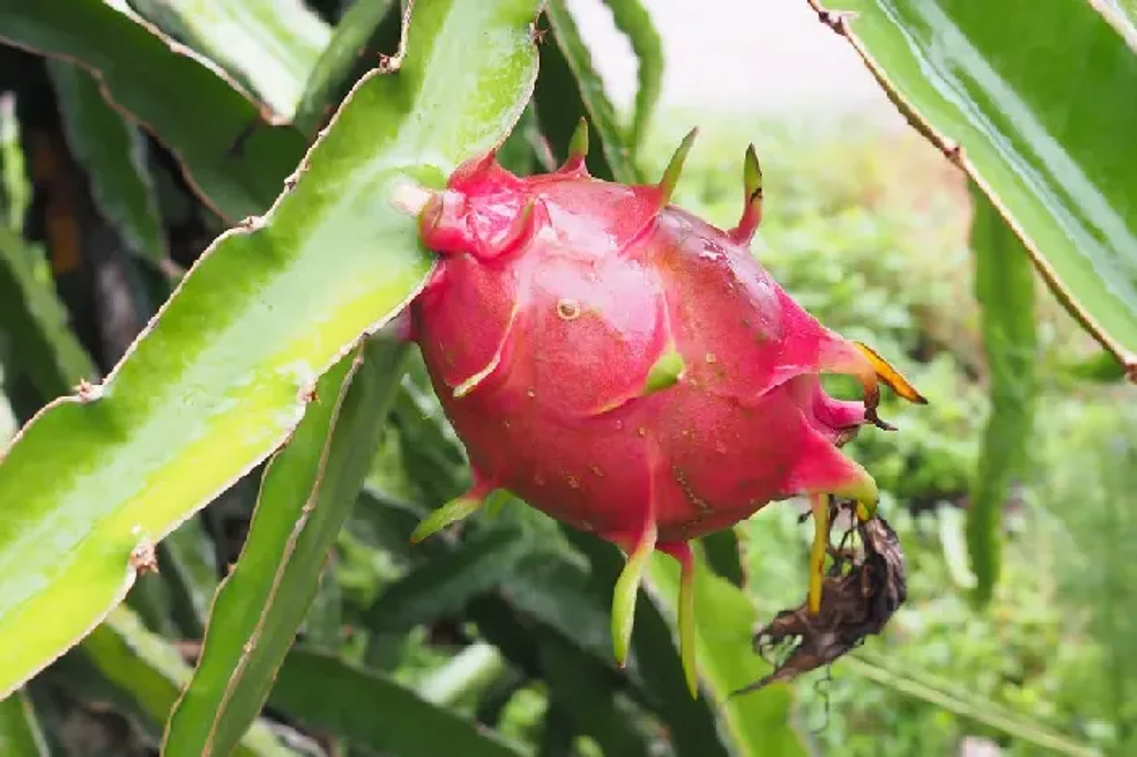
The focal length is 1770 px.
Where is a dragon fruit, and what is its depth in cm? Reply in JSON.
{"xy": [634, 366], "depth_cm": 37.9}
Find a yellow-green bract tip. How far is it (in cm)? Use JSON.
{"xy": [676, 166], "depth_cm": 39.5}
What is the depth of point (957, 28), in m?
0.415
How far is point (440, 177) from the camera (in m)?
0.416
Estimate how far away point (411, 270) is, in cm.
40.1
